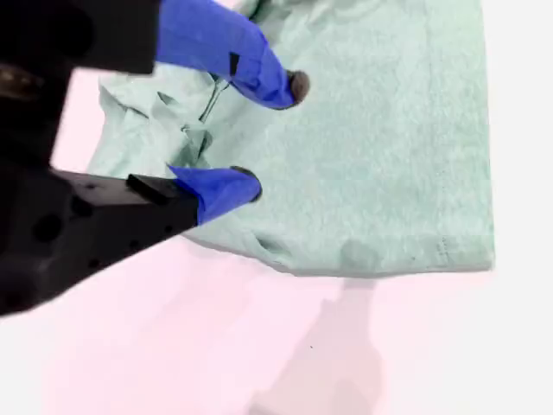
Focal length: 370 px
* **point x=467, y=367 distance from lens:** 14.1 cm.
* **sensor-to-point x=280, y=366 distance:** 18.1 cm.
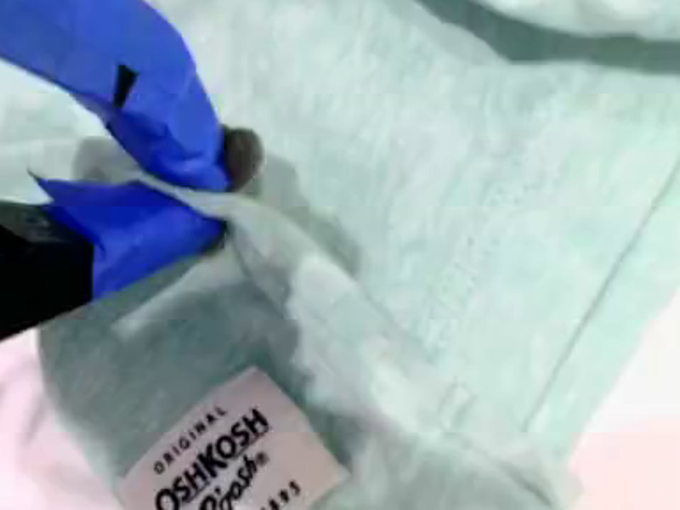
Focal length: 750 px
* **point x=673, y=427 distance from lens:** 11.2 cm.
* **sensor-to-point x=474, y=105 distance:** 12.6 cm.
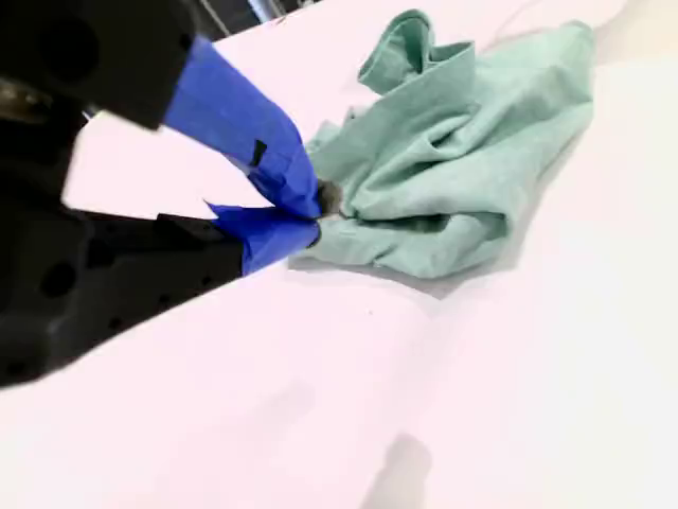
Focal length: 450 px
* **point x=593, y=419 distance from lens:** 13.9 cm.
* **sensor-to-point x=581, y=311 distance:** 16.0 cm.
